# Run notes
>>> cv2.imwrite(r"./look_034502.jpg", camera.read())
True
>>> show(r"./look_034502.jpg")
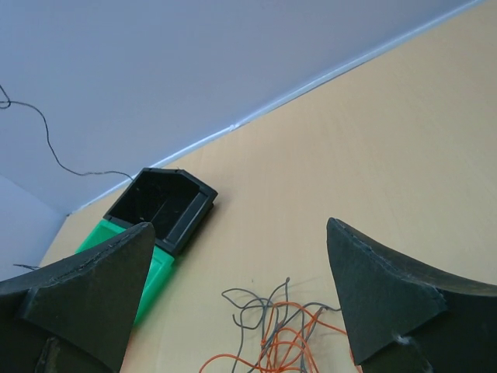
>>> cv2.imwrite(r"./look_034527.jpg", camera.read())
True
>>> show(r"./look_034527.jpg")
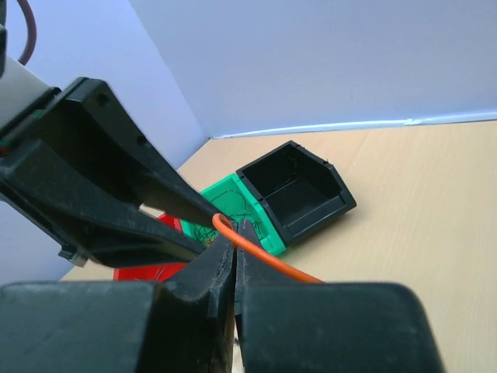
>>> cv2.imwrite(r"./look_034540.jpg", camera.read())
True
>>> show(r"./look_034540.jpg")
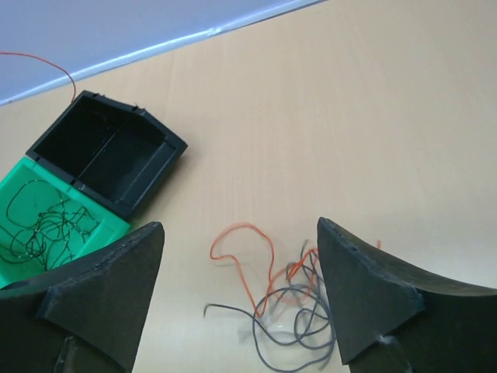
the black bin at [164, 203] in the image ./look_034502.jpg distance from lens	60.5 cm
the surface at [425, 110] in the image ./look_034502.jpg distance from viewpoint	39.6 cm
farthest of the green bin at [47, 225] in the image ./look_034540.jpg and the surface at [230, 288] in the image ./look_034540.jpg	the green bin at [47, 225] in the image ./look_034540.jpg
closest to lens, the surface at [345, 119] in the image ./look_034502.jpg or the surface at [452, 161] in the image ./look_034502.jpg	the surface at [452, 161] in the image ./look_034502.jpg
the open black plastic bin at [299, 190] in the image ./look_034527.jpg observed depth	56.0 cm
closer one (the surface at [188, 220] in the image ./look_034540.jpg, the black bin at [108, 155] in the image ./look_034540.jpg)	the surface at [188, 220] in the image ./look_034540.jpg
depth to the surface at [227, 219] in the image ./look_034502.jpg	47.5 cm
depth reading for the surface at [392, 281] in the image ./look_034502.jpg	8.0 cm
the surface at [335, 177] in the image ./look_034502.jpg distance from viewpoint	41.0 cm
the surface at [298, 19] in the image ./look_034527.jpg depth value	59.7 cm
